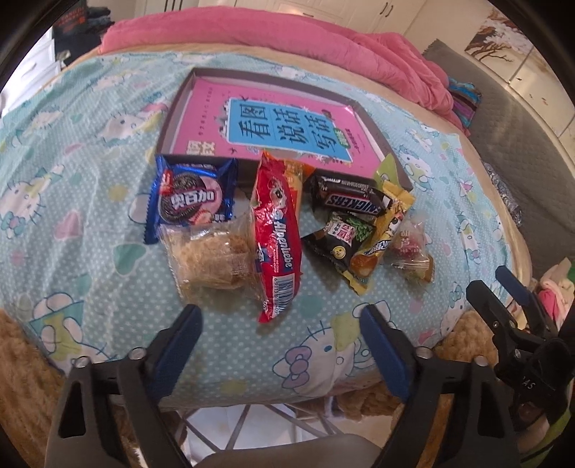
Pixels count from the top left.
The box @ <176, 112> — depth? Round it. Tell me briefly. The depth of the box @ <176, 112> is 20 cm.
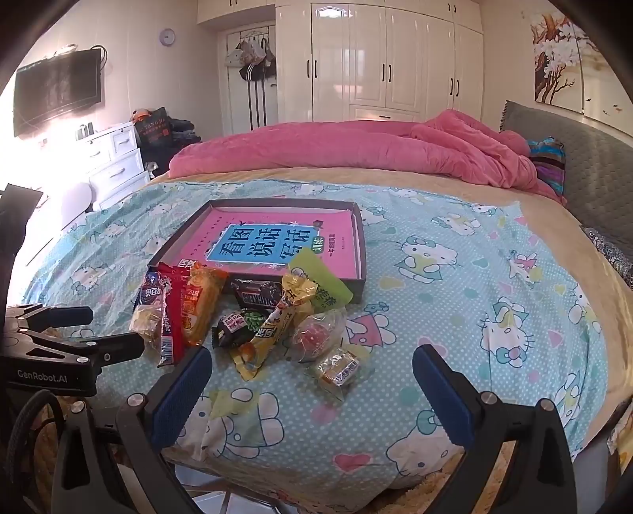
The wrapped candy @ <342, 368> — depth? Round it. Tell me briefly. The depth of the wrapped candy @ <342, 368> is 20 cm.
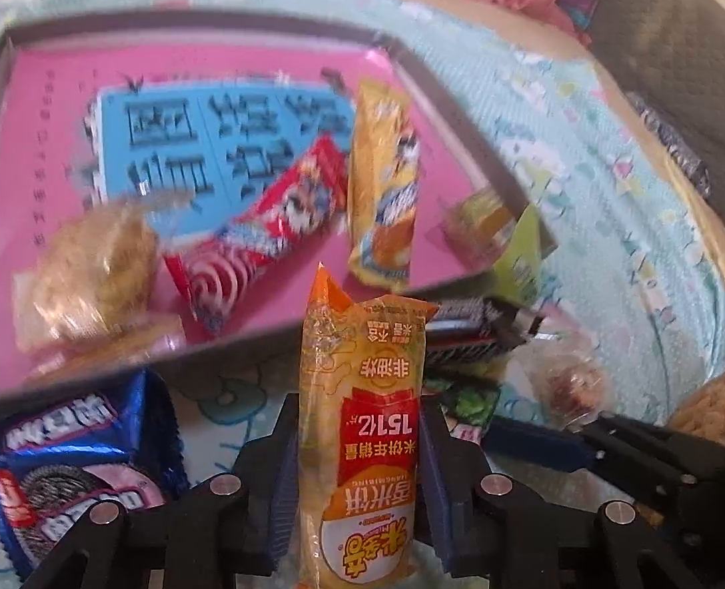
The spot at <611, 32> — depth? Round it. Tell me briefly. The depth of the spot at <611, 32> is 112 cm.
